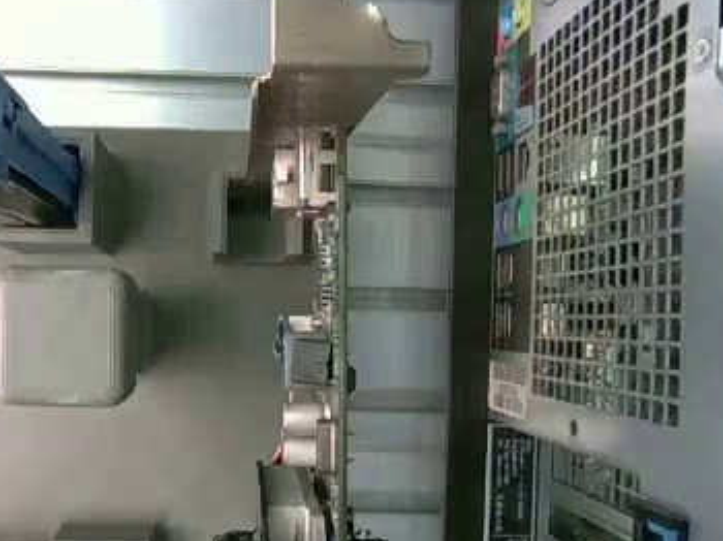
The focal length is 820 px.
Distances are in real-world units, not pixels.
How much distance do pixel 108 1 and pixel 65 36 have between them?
21 mm

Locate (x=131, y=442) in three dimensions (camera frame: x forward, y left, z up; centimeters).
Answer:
(29.6, 8.7, -6.5)

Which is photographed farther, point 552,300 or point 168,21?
point 168,21

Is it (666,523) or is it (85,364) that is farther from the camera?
(666,523)

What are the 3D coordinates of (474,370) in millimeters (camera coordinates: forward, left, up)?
(307, -41, -37)

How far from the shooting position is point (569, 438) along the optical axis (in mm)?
236

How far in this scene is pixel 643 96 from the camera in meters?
0.210

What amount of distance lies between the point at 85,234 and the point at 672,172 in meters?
0.172

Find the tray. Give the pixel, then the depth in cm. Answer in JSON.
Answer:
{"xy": [176, 447], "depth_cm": 29.8}

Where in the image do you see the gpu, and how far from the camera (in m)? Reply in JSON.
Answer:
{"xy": [308, 424], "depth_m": 0.151}

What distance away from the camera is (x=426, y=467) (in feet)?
1.032

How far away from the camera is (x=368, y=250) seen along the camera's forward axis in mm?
317

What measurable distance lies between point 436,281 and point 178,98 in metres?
0.122

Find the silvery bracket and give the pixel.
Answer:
(329, 60)

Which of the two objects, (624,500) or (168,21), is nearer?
(624,500)

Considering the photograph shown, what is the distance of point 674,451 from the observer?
7.25 inches

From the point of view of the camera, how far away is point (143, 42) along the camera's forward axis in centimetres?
31.0

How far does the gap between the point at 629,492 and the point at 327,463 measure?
0.098 m

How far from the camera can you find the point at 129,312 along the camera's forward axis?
0.537 ft

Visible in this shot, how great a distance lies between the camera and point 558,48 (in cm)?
25.8
